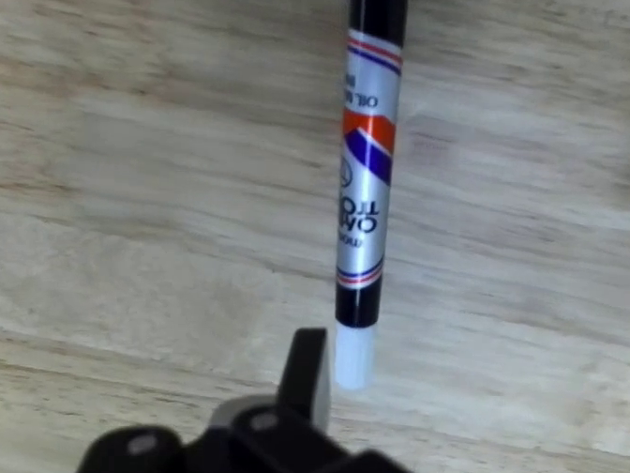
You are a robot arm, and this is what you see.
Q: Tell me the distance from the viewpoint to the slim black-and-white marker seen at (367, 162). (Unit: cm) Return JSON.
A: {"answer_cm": 19.9}
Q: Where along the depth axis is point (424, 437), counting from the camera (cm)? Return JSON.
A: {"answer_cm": 26.7}
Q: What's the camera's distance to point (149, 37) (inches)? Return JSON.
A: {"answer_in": 8.2}
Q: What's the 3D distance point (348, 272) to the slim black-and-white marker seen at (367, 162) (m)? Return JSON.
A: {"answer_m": 0.038}
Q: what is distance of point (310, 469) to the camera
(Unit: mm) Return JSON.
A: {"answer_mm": 99}
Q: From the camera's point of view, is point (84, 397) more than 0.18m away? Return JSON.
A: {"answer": true}
